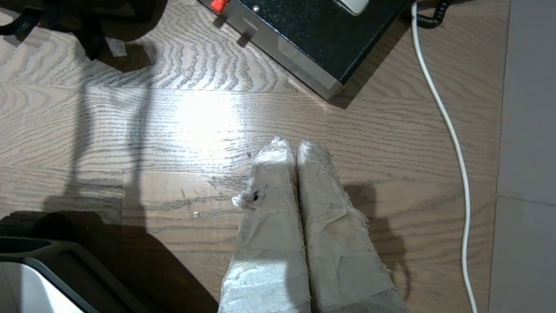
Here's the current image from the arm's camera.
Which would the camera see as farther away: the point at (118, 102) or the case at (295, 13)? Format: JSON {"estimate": "point at (118, 102)"}
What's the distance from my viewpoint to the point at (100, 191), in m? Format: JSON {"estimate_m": 0.564}
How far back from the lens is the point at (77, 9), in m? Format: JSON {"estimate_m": 0.462}
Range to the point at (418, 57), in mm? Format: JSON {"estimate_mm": 580}
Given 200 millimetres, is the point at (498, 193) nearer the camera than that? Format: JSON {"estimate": false}
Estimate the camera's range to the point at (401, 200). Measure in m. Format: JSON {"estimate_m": 0.580}
